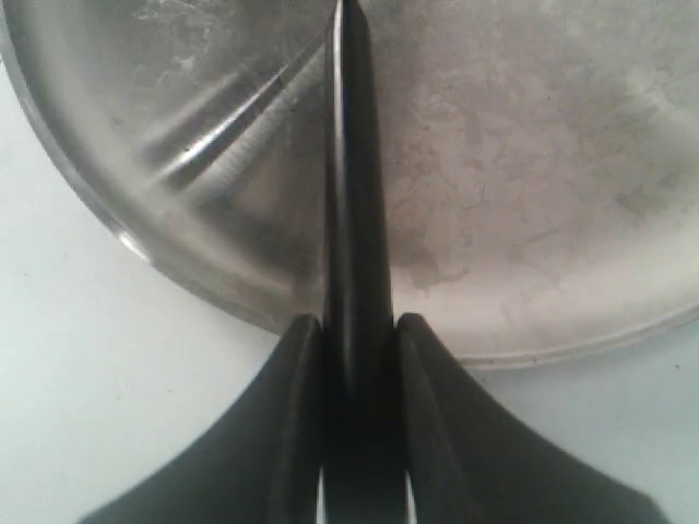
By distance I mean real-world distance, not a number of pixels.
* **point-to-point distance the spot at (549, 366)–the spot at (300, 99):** 0.10 m.
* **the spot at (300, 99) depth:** 0.16 m.
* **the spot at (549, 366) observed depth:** 0.15 m.
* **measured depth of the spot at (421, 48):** 0.16 m.
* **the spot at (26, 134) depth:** 0.17 m.
